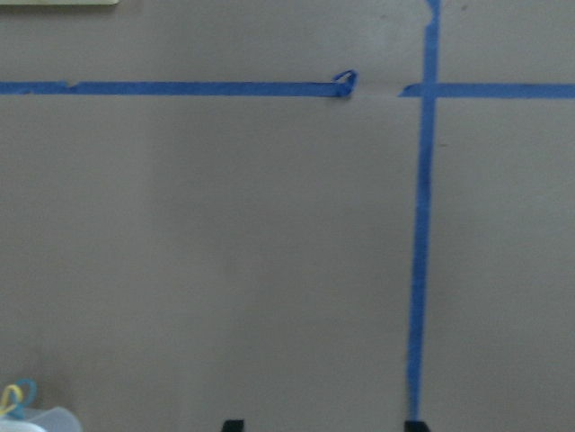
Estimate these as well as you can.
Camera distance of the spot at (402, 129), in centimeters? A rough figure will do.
Approximately 29 cm.
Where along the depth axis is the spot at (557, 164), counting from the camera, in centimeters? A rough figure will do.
28 cm, roughly.
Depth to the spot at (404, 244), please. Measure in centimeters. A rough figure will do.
Somewhere near 29 cm.
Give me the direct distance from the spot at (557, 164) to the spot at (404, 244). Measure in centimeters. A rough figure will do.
My estimate is 12 cm.
